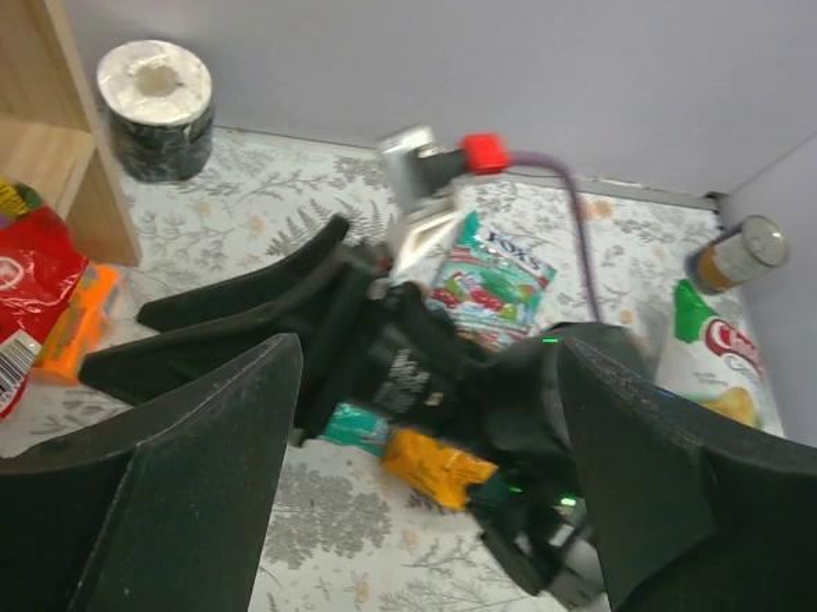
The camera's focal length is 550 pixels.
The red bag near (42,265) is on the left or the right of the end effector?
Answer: Left.
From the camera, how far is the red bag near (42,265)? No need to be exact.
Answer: About 0.27 m.
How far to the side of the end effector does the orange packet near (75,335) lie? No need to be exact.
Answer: Left by 0.30 m.
